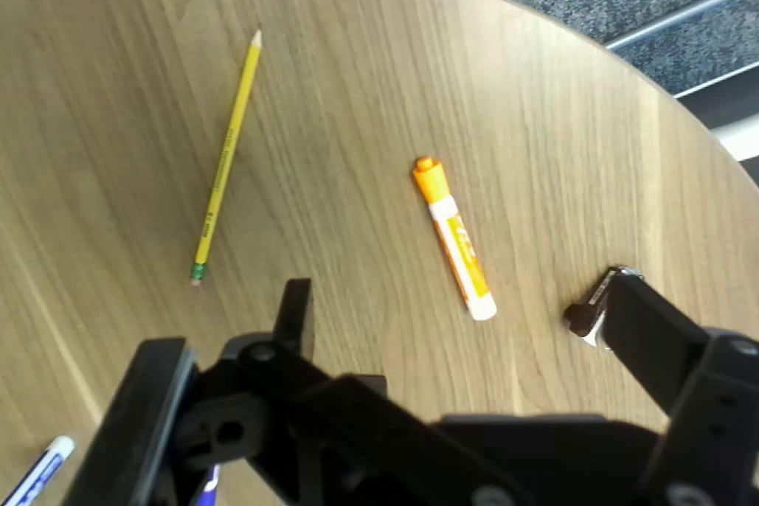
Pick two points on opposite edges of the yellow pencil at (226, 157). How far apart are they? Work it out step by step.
True size ≈ 18.8 cm
Opposite edges: (194, 284), (259, 29)
Size in pixels = √((259 - 194)² + (284 - 29)²) = 263 px
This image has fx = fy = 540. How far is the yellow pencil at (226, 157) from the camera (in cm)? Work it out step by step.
Depth = focal length · true size / size in pixels = 540 · 18.8 / 263 = 38.6 cm
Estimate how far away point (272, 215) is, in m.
0.39
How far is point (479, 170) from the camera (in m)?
0.36
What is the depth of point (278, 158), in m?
0.37
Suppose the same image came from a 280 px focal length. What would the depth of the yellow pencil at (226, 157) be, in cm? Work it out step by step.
Depth = focal length · true size / size in pixels = 280 · 18.8 / 263 = 20.0 cm
